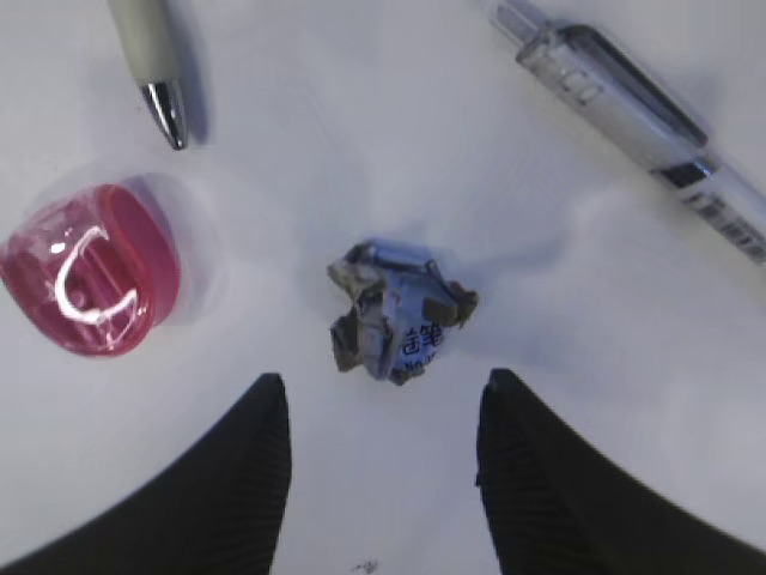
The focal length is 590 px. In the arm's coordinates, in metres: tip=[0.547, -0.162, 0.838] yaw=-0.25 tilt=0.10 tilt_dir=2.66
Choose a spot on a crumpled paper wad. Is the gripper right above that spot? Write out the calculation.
Crumpled paper wad: pixel (397, 312)
Spot straight below the gripper: (385, 341)
Error right in the picture ≈ 0.003 m
Error up in the picture ≈ 0.004 m
Picture right, in the arm's axes = (cos(yaw), sin(yaw)) = (cos(-0.25), sin(-0.25)) = (0.969, -0.247)
Picture up, in the arm's axes = (-sin(yaw), cos(yaw)) = (0.247, 0.969)
Move = error right × picture right + error up × picture up = 0.003 × (0.969, -0.247) + 0.004 × (0.247, 0.969) = (0.004, 0.003) m
New position = tip + move = (0.547, -0.162) + (0.004, 0.003) = (0.551, -0.159) m
Length of the move = √(0.004² + 0.003²) = 0.005 m
Lined up (within 0.02 m)? 0.005 < 0.02, so yes
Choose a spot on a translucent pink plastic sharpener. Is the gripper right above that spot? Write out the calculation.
Translucent pink plastic sharpener: pixel (90, 282)
Spot straight below the gripper: (385, 341)
Error right in the picture ≈ -0.076 m
Error up in the picture ≈ 0.007 m
Picture right, in the arm's axes = (cos(yaw), sin(yaw)) = (cos(-0.25), sin(-0.25)) = (0.969, -0.247)
Picture up, in the arm's axes = (-sin(yaw), cos(yaw)) = (0.247, 0.969)
Move = error right × picture right + error up × picture up = -0.076 × (0.969, -0.247) + 0.007 × (0.247, 0.969) = (-0.072, 0.026) m
New position = tip + move = (0.547, -0.162) + (-0.072, 0.026) = (0.475, -0.136) m
Length of the move = √((-0.072)² + 0.026²) = 0.077 m
Lined up (within 0.02 m)? 0.077 ≥ 0.02, so no
